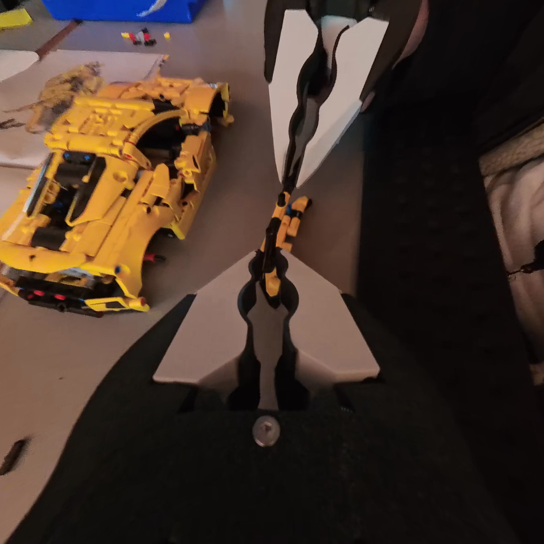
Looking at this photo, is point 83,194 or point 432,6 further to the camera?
point 432,6

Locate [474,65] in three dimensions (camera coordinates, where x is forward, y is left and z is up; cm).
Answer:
(21.6, -19.1, 19.6)

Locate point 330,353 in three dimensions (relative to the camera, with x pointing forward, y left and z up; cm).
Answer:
(7.1, -1.8, -2.5)

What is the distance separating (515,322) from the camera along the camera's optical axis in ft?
0.472

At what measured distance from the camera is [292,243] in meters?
0.199

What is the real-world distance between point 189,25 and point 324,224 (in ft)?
1.510

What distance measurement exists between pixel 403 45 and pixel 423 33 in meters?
0.069

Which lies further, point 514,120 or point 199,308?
point 514,120

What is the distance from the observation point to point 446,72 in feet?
0.732

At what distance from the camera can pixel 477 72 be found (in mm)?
221

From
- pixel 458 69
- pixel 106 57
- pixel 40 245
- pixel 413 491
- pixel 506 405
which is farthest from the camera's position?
pixel 106 57

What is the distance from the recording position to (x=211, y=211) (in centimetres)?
21.7

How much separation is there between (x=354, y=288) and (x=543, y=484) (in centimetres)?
13.2

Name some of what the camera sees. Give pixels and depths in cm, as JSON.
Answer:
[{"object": "grey-beige tabletop", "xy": [73, 368], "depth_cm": 16.1}, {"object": "bright yellow brick-built car", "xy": [112, 188], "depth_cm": 15.6}, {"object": "thin black-and-yellow rod", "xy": [275, 226], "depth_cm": 15.3}]

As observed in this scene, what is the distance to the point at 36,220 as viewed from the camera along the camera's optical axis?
155mm

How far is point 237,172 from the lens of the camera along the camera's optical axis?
23.7 cm

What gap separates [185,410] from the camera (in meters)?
0.058

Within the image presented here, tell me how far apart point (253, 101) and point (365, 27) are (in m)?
0.187
